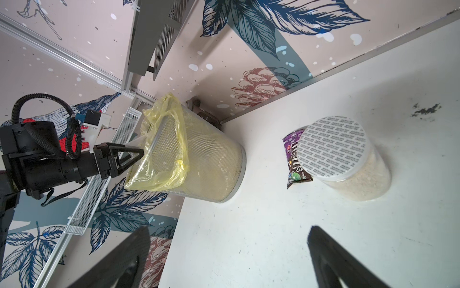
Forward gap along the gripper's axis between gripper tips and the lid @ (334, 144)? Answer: Estimated 12.1 cm.
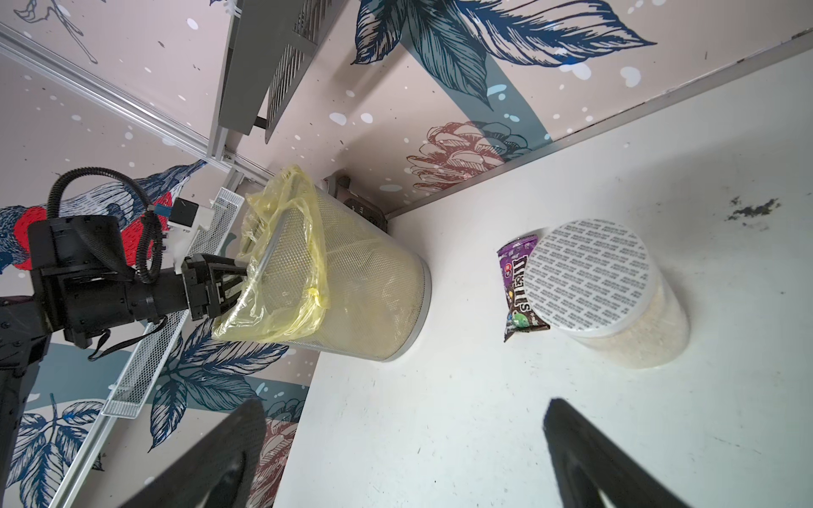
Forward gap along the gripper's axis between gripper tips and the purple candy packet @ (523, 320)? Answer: Estimated 20.6 cm.
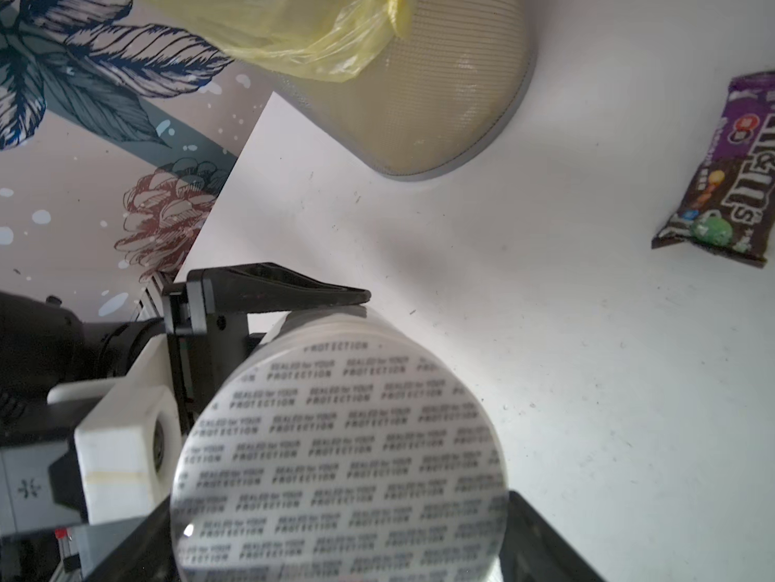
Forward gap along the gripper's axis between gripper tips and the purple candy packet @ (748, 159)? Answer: Estimated 18.7 cm.
